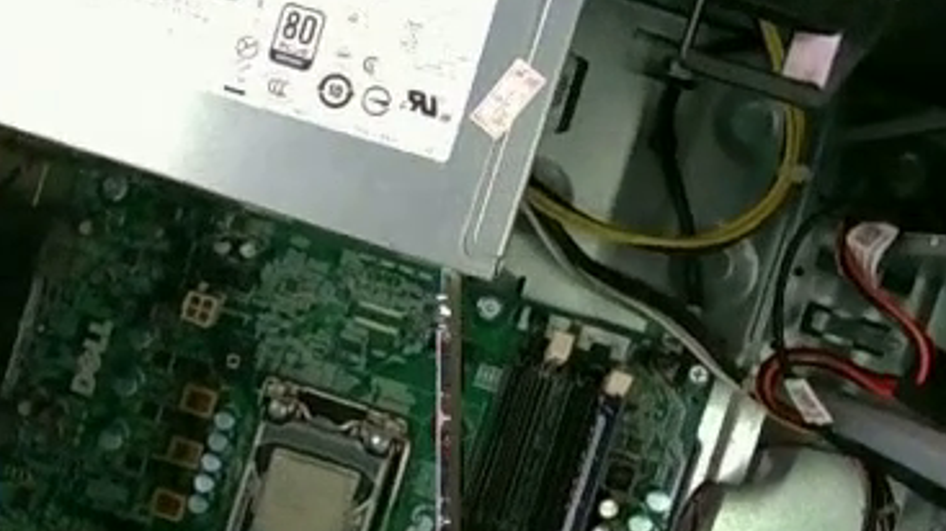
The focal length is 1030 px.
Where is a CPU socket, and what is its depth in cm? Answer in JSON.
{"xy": [318, 483], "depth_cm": 33.8}
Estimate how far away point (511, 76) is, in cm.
19.9
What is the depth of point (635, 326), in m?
0.345
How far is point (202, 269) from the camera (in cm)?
34.4
